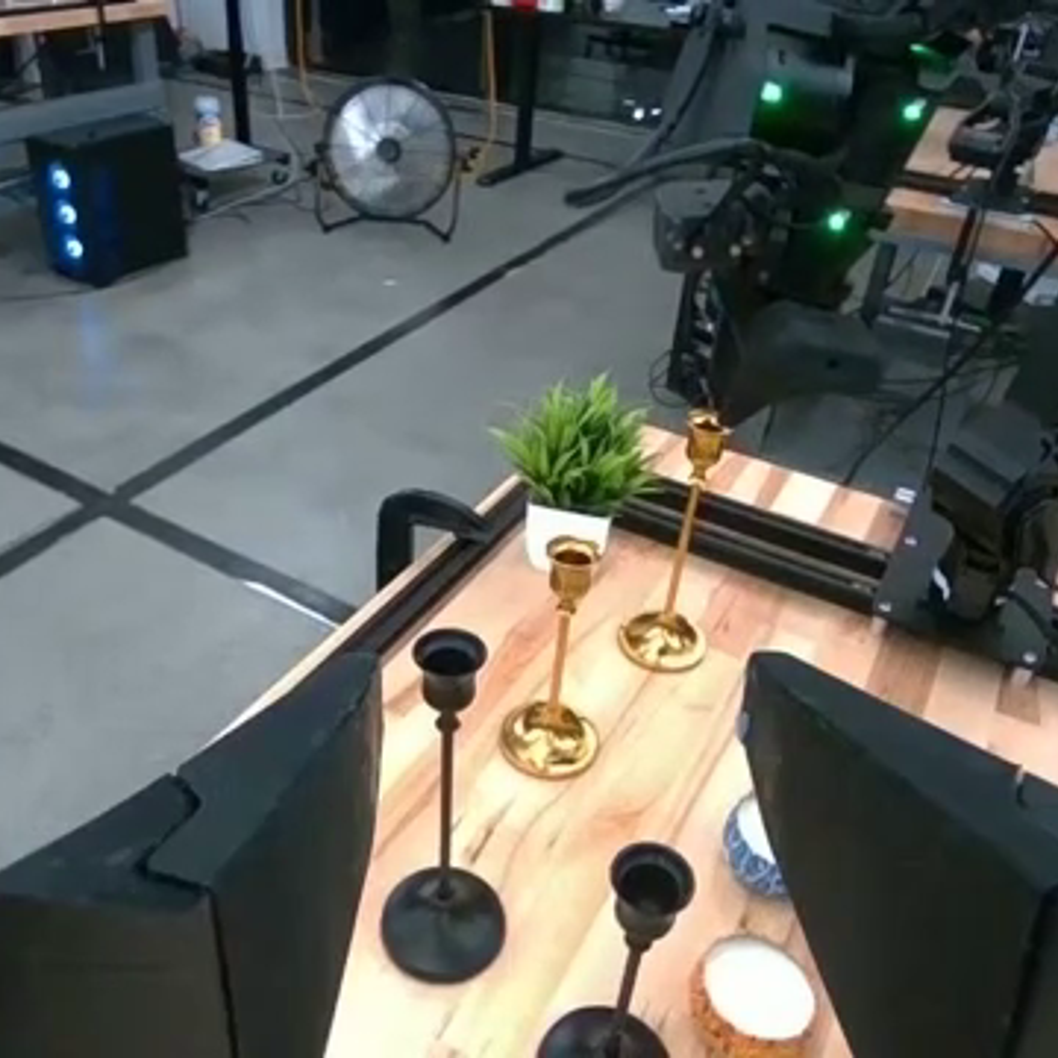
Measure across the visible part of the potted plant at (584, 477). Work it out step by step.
Physical span ≈ 13.9 cm
Edge pixels: (559, 385), (604, 547)
Apparent span = √((604 - 559)² + (547 - 385)²) = 168 px
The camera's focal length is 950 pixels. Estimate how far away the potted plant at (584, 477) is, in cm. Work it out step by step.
Distance from the camera = focal length · physical span / apparent span = 950 · 13.9 / 168 = 78.6 cm
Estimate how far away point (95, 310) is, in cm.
356.1
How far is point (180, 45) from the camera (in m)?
5.116
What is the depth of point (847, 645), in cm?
78.1
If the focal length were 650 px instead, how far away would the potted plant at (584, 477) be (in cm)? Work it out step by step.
Distance from the camera = focal length · physical span / apparent span = 650 · 13.9 / 168 = 53.8 cm
